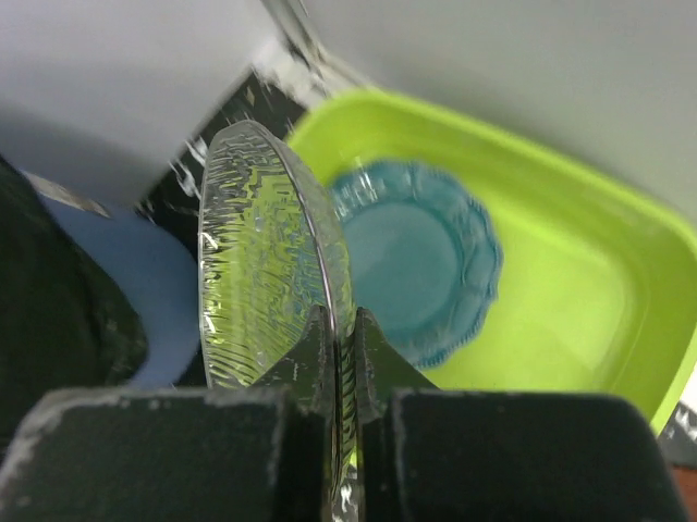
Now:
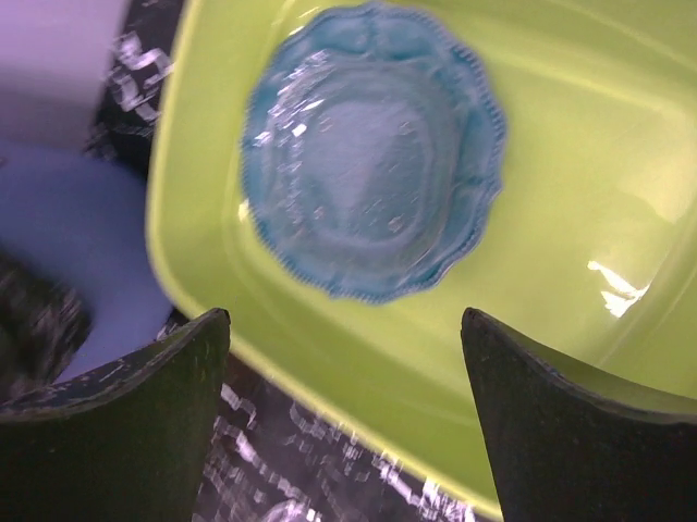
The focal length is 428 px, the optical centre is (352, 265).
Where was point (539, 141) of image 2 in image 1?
[521, 271]
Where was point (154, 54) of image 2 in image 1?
hidden
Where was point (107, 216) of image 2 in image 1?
[174, 272]
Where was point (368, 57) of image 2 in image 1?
[409, 194]
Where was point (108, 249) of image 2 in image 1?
[172, 298]
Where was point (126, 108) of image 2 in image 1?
[187, 191]
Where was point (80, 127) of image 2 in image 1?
[137, 198]
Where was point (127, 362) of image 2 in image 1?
on the gripper
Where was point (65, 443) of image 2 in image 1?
on the gripper
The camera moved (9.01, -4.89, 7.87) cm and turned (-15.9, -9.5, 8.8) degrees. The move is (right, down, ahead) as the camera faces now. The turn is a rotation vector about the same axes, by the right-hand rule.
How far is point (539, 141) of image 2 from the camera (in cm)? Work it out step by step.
Same point in image 1: (521, 271)
Lens distortion: small
Without the rotation = (521, 271) rotated by (15.9, 9.5, -8.8) degrees = (609, 109)
Parallax in x = 609 − 539 = 70 px
Pixels from centre = 609 − 352 = 257 px
Depth = (focal length × move right − pixels from centre × move ahead) / parallax = (428 × 9.01 − 257 × 7.87) / 70 = (3856.28 − 2022.59) / 70 = 1833.69 / 70 = 26.2 cm
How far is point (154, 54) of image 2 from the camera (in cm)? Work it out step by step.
Same point in image 1: hidden, so can't triangulate
Depth by eye ≈ 40.5 cm
